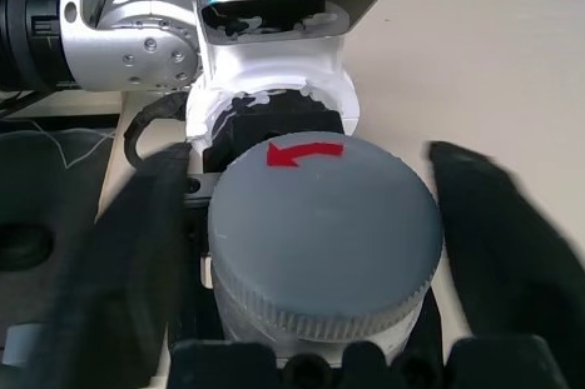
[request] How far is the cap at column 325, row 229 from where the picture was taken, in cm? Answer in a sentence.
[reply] Relative to the camera, the cap at column 325, row 229 sits at a depth of 11.0cm.
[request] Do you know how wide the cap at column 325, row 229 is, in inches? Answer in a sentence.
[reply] The cap at column 325, row 229 measures 2.0in across.
